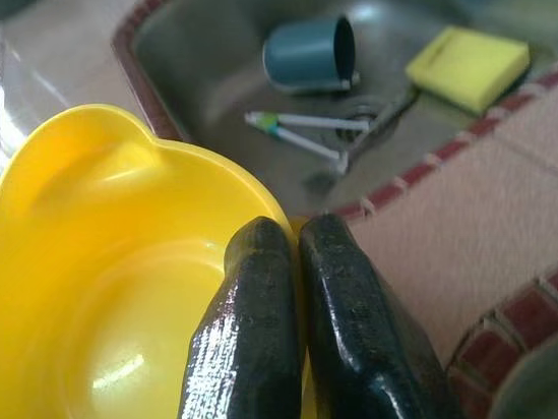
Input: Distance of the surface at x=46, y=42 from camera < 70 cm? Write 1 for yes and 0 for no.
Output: 1
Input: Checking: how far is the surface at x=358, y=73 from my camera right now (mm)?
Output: 481 mm
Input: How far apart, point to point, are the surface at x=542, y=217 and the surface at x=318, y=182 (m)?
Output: 0.268 m
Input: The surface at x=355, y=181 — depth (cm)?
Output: 40.4 cm
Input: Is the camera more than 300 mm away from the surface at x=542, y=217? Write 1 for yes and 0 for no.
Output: 0
